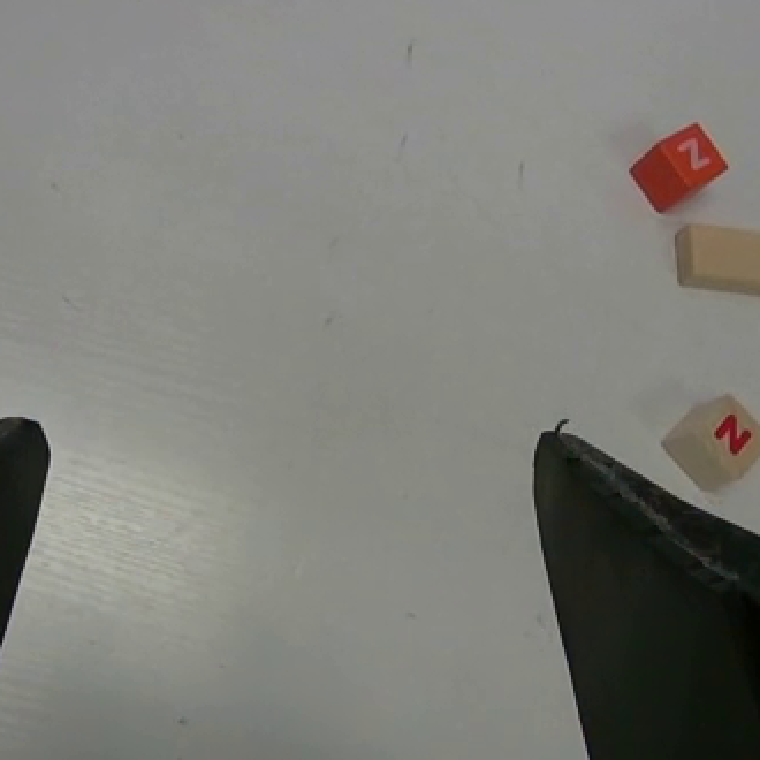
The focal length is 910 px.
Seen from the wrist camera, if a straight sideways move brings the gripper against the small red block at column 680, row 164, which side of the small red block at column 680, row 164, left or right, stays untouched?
right
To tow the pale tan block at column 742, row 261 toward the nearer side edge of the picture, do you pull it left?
no
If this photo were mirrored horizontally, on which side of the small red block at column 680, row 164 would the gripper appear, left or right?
right
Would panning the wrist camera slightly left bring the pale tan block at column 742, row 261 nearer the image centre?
no
